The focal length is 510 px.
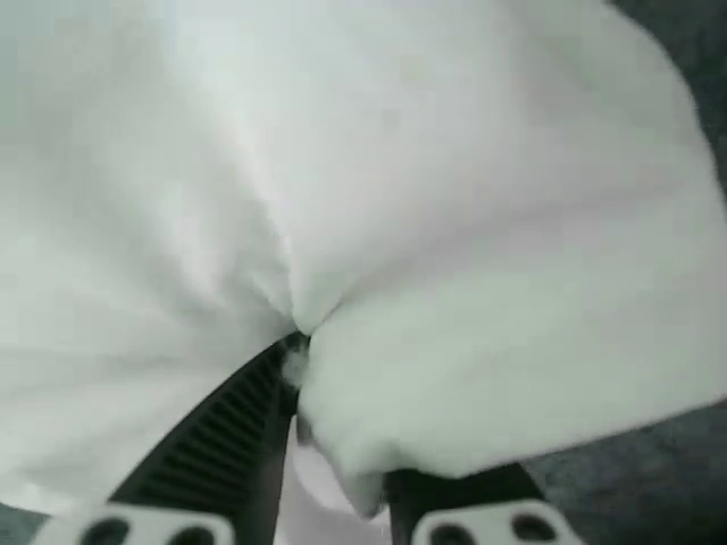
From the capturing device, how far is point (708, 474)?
14.0 cm

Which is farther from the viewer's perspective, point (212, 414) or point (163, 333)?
point (163, 333)

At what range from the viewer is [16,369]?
0.561 feet

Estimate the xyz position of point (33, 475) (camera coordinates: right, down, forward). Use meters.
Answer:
(-0.126, 0.075, 0.188)

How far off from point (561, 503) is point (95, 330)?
0.155 meters

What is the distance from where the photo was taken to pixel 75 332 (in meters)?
0.168

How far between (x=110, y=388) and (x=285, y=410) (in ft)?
0.268

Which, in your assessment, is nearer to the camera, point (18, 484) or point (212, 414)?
point (212, 414)

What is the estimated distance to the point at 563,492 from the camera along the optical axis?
149 millimetres

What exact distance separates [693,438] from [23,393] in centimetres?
20.5

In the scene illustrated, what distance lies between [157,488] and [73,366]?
95mm

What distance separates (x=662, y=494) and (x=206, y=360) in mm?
145

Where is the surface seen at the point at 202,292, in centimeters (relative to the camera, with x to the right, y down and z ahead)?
(-5.4, 0.6, 16.1)

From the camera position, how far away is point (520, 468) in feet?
0.360

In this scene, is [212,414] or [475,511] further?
[212,414]

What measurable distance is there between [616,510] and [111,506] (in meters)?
0.138

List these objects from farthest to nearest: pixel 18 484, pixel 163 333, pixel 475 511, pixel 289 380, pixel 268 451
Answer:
pixel 18 484 → pixel 163 333 → pixel 289 380 → pixel 268 451 → pixel 475 511

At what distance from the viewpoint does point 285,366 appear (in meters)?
0.143

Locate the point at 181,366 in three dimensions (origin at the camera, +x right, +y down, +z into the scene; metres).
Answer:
(-0.065, 0.031, 0.172)

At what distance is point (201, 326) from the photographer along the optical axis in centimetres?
16.6

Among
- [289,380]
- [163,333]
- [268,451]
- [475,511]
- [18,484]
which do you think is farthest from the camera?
[18,484]

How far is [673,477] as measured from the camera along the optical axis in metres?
0.142

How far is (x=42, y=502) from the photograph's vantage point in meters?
0.195
